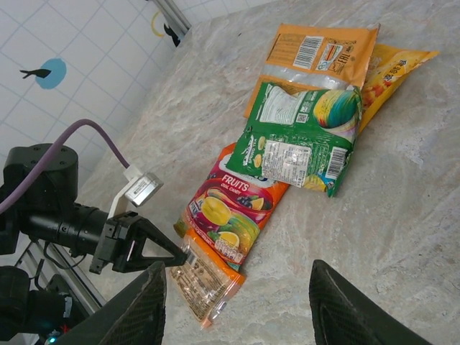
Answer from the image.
Query: Coming at the red-yellow packet at pixel column 392, row 64 from the side nearest the gripper: is that from the left or right in the image?
Result: Left
Query: Going straight to the green packet at pixel column 296, row 141 from the red-yellow packet at pixel column 392, row 64, does the wrist move toward the image's left or right side?
Result: Left
Query: If this image is rotated 90 degrees clockwise, would the green packet at pixel column 296, row 141 end up below or above the gripper?
Result: Below
